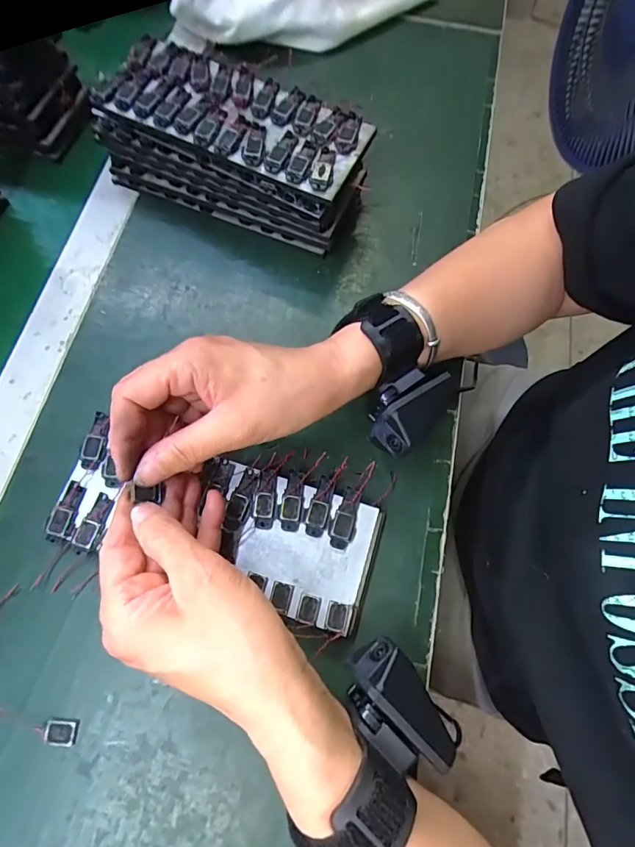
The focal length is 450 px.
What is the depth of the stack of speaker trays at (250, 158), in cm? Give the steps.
Endpoints: (90, 92), (358, 185)
Real size: about 23.4 cm
Size in the image = sqrt((358 - 90)^2 + (185 - 92)^2) = 284 px
Depth = focal length * real size / size in the image = 450 * 23.4 / 284 = 37.1 cm
